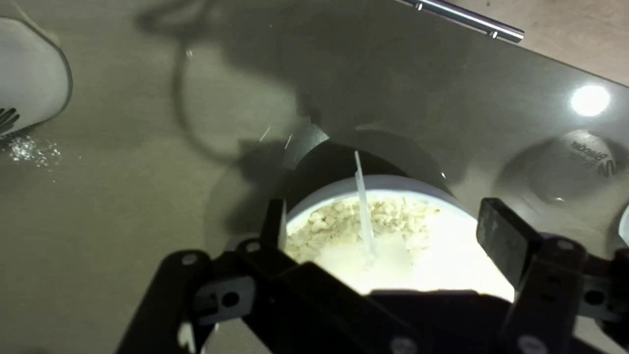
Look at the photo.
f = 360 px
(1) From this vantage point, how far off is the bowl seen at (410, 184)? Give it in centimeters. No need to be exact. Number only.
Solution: 22
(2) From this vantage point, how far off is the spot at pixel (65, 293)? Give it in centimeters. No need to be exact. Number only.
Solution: 33
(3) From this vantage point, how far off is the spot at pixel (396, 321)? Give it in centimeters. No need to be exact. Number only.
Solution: 7
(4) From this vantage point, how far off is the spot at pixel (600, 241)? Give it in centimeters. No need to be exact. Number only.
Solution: 28
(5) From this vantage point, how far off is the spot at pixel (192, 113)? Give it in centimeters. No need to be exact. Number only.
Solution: 26
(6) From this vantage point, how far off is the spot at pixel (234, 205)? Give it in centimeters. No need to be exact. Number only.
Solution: 29
